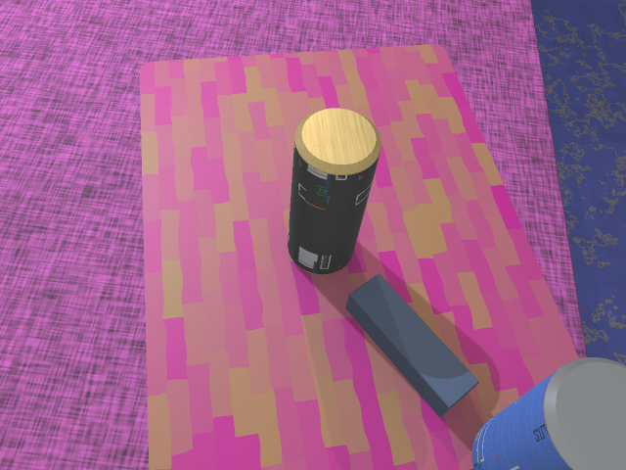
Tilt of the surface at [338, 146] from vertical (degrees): 90
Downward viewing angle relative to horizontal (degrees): 58
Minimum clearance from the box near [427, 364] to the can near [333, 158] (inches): 1.0
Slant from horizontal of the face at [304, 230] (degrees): 90
